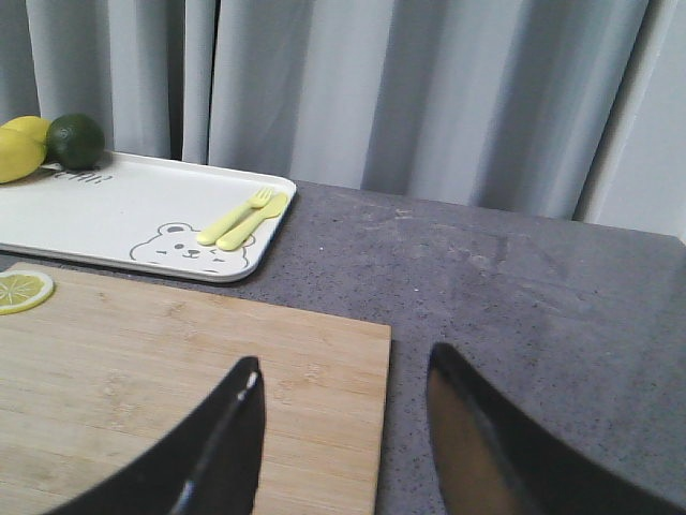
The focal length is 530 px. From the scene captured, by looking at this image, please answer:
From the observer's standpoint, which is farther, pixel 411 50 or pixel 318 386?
pixel 411 50

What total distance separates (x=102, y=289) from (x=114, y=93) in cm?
42.2

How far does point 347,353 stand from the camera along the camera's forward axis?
0.395 meters

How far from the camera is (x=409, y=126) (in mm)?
738

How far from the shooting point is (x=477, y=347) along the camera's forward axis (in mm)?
450

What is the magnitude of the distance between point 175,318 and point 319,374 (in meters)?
0.125

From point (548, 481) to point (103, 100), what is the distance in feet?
2.769

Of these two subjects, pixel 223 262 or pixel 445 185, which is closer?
pixel 223 262

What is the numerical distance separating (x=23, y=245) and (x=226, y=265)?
0.183 meters

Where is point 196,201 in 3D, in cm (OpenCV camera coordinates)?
(-17.2, -5.3, 63.6)

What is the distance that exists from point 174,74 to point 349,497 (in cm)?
62.6

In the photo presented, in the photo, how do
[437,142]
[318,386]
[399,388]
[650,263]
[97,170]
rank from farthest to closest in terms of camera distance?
[437,142], [97,170], [650,263], [399,388], [318,386]

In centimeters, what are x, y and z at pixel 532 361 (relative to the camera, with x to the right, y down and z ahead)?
(16.0, 9.6, 44.2)

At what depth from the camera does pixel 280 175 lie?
0.809m

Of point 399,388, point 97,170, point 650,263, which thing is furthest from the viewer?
point 97,170

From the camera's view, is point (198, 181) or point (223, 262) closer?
point (223, 262)

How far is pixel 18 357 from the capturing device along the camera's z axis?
0.356 metres

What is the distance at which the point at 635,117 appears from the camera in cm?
65.1

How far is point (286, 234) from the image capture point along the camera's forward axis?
595mm

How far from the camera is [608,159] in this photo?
0.700 m

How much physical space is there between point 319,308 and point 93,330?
0.183 meters

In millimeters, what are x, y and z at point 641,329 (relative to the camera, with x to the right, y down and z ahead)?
(284, 80, 502)

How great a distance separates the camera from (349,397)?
355 millimetres
